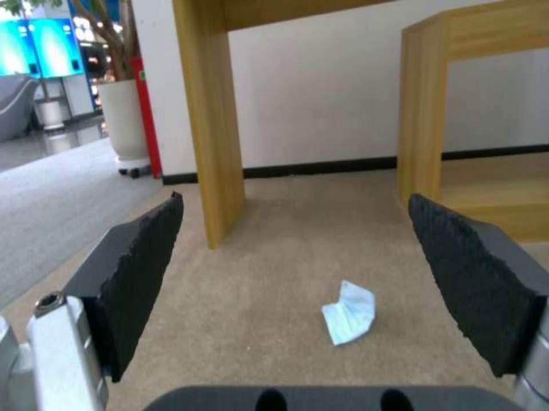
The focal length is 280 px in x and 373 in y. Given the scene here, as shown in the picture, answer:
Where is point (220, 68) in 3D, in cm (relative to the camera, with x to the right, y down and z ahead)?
(-21.0, -39.0, 104.1)

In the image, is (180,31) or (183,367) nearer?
(183,367)

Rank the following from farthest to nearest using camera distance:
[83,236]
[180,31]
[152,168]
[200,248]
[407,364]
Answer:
[152,168] → [83,236] → [200,248] → [180,31] → [407,364]

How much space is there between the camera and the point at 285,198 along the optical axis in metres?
1.248

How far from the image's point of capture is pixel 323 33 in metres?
1.317

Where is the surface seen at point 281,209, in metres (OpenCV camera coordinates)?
(0.022, 0.012, 1.161)

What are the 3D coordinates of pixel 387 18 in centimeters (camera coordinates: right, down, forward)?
(51.2, -64.5, 125.8)

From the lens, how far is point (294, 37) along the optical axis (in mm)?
1343

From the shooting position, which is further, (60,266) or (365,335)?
(60,266)

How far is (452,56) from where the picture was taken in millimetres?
688

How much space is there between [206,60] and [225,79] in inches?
6.83

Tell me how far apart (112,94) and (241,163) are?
1.045 m

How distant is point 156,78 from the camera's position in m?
1.492

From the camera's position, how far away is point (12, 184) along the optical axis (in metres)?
2.160

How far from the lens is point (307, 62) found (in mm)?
1357

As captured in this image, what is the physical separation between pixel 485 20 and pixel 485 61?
713 mm

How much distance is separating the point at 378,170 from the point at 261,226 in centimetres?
69.2

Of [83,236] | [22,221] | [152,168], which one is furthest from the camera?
[152,168]

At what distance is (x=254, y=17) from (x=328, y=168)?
656 millimetres

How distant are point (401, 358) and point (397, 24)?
1159 mm

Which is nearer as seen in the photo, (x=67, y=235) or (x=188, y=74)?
(x=188, y=74)

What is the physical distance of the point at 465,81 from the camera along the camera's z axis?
124.7 centimetres

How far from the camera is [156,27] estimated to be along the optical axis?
142.8cm
